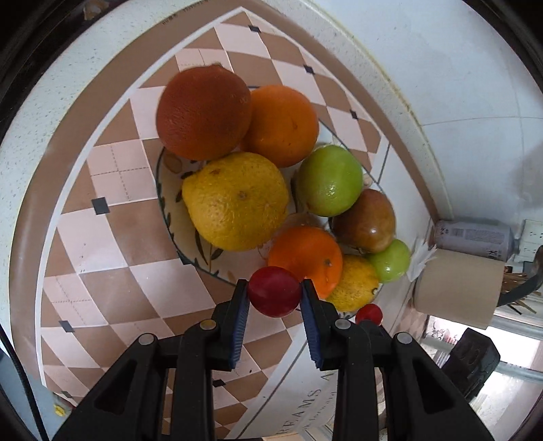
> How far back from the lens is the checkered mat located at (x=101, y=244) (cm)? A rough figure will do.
12
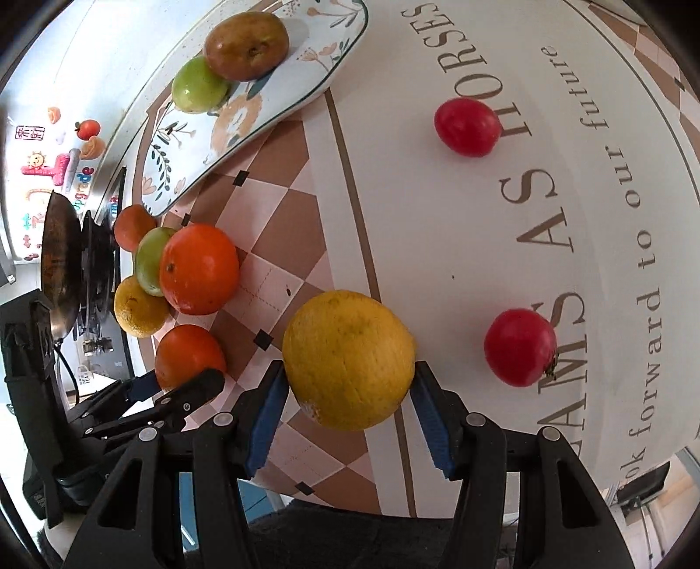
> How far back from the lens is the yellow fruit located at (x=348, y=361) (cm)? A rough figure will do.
9
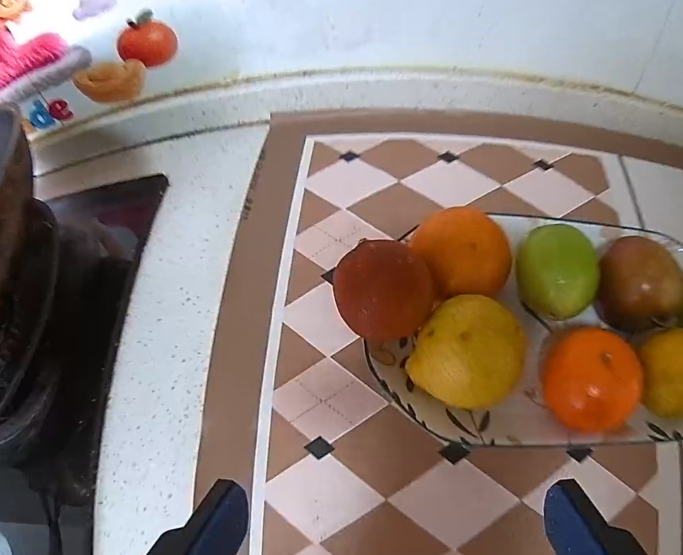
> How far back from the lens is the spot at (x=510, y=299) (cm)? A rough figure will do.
28
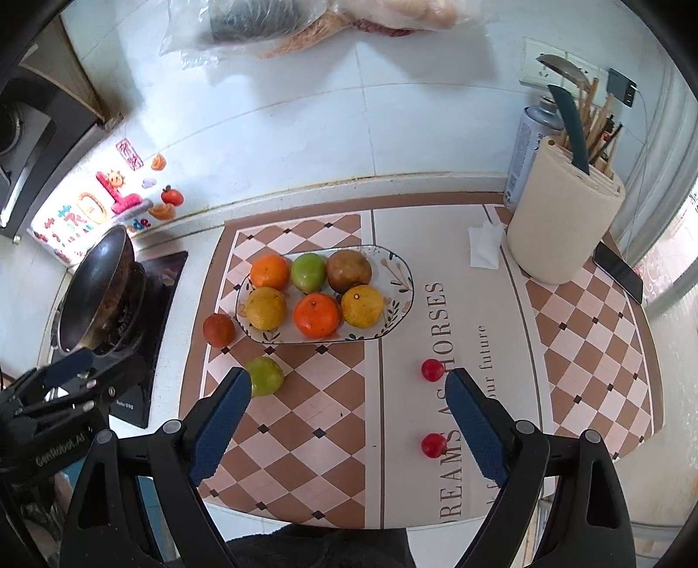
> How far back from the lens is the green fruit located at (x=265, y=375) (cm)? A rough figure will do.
33
